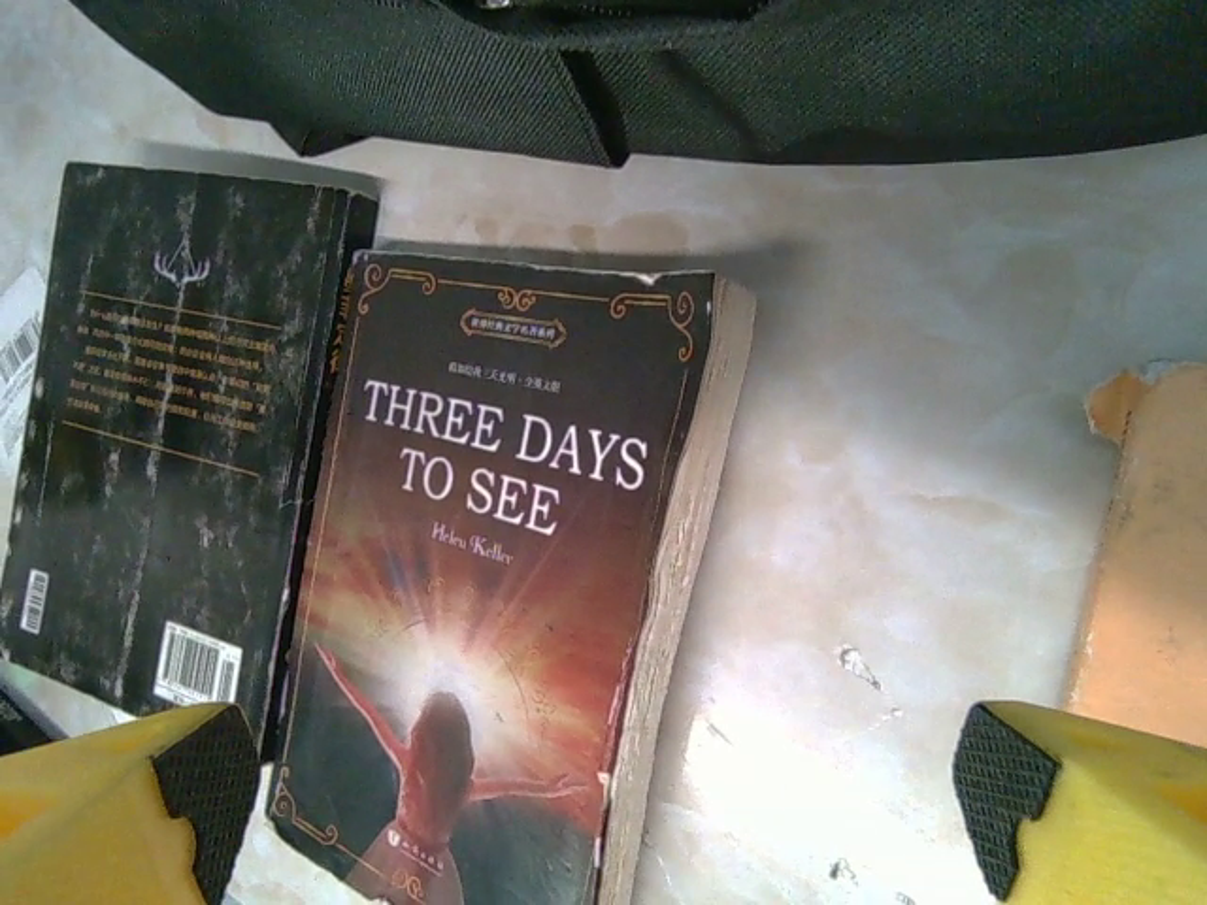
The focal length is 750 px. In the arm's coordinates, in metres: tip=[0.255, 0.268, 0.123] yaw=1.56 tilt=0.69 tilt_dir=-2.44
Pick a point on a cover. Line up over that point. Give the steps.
Cover: at (517, 400)
Where the gripper would land: (808, 617)
Gap right in the picture ≈ -0.080 m
Gap up in the picture ≈ 0.059 m
Picture right, in the arm's axes = (cos(yaw), sin(yaw)) = (cos(1.56), sin(1.56)) = (0.011, 1.000)
Picture up, in the arm's axes = (-sin(yaw), cos(yaw)) = (-1.000, 0.011)
Move = gap right × picture right + gap up × picture up = -0.080 × (0.011, 1.000) + 0.059 × (-1.000, 0.011) = (-0.060, -0.079) m
New position = tip + move = (0.255, 0.268) + (-0.060, -0.079) = (0.195, 0.189) m
Distance to move = √((-0.060)² + (-0.079)²) = 0.099 m
Lined up to begin with (within 0.02 m)? 0.099 ≥ 0.02, so no
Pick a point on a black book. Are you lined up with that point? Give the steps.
Black book: at (191, 349)
Where the gripper would land: (808, 617)
Gap right in the picture ≈ -0.220 m
Gap up in the picture ≈ 0.087 m
Picture right, in the arm's axes = (cos(yaw), sin(yaw)) = (cos(1.56), sin(1.56)) = (0.011, 1.000)
Picture up, in the arm's axes = (-sin(yaw), cos(yaw)) = (-1.000, 0.011)
Move = gap right × picture right + gap up × picture up = -0.220 × (0.011, 1.000) + 0.087 × (-1.000, 0.011) = (-0.089, -0.219) m
New position = tip + move = (0.255, 0.268) + (-0.089, -0.219) = (0.166, 0.049) m
Distance to move = √((-0.089)² + (-0.219)²) = 0.236 m
Lined up (within 0.02 m)? 0.236 ≥ 0.02, so no
